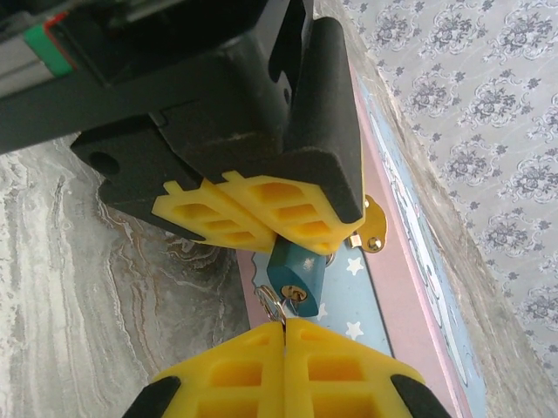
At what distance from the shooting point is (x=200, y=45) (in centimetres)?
4.4

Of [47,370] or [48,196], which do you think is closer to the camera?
[47,370]

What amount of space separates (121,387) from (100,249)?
6.2 cm

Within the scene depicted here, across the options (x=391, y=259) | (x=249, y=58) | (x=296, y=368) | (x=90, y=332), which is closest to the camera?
(x=249, y=58)

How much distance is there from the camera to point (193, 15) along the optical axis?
45mm

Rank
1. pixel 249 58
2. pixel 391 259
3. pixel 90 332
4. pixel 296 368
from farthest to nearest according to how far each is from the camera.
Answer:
1. pixel 90 332
2. pixel 391 259
3. pixel 296 368
4. pixel 249 58

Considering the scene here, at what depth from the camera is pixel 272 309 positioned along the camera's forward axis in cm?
11.9

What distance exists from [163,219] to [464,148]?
20.13 inches

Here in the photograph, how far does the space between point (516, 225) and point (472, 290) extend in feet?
0.44

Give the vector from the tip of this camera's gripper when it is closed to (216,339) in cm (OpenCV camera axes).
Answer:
(-3.5, 3.4, 8.9)

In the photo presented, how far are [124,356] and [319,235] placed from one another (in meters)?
0.11

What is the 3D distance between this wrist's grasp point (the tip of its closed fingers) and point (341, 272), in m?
0.04

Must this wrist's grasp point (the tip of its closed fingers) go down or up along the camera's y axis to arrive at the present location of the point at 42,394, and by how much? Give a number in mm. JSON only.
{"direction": "down", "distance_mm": 36}

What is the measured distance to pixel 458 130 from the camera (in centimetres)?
49.1

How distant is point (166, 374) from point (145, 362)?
105 mm

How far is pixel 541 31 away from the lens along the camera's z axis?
40.8 cm

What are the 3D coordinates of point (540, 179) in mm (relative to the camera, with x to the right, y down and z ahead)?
(344, -39, 445)

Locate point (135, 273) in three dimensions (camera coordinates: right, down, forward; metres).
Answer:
(-0.072, 0.032, 0.168)

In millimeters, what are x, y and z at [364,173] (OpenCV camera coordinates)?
(33, -14, 133)

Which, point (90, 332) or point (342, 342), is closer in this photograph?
point (342, 342)

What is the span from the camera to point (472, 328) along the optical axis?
14.94 inches

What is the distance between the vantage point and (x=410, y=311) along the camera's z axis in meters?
0.12

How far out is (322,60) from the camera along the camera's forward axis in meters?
0.08

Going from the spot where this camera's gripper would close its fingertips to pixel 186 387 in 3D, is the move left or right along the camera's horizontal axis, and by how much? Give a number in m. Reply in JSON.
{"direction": "left", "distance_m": 0.018}

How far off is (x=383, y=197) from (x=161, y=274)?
11.8 centimetres

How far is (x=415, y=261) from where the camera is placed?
0.13 meters
